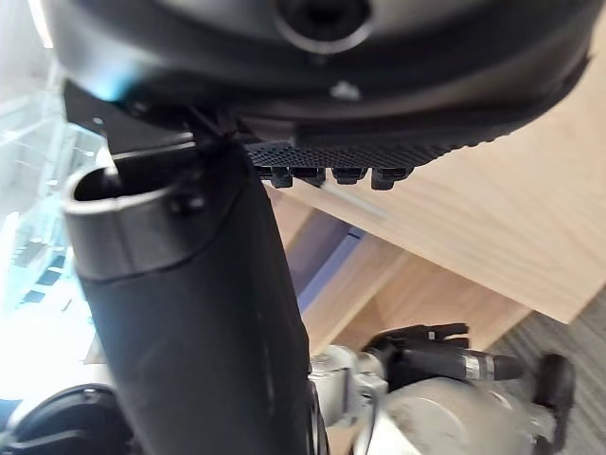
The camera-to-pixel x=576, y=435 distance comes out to 588 millimeters.
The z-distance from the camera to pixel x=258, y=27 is 38 millimeters.
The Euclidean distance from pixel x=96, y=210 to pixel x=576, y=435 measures 924 millimeters.
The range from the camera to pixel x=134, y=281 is 49 millimeters.
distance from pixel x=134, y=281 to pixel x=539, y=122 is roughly 516 millimeters
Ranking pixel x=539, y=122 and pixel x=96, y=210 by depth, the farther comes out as pixel x=539, y=122.
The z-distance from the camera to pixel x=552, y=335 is 689 millimeters.
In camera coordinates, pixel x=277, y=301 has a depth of 63 millimeters.
